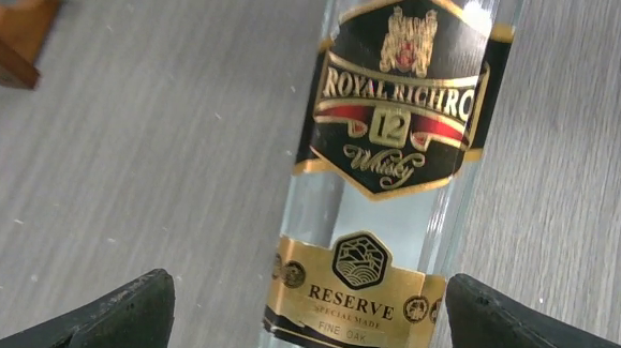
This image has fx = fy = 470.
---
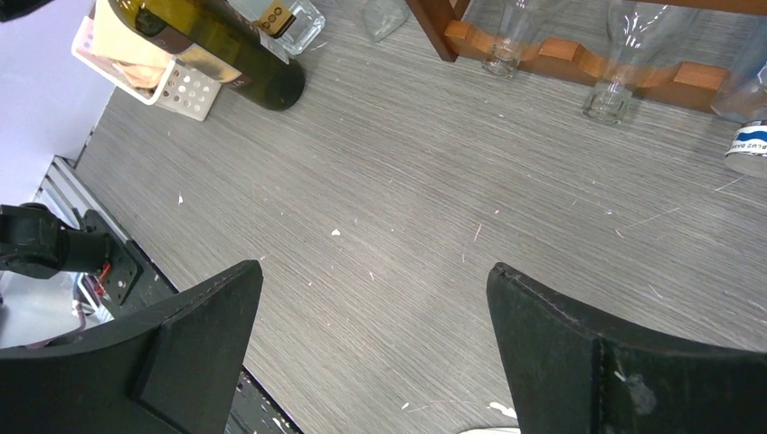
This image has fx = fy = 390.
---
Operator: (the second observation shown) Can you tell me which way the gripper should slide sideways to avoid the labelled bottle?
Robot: Right.
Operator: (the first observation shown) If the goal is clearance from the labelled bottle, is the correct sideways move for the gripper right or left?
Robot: Left.
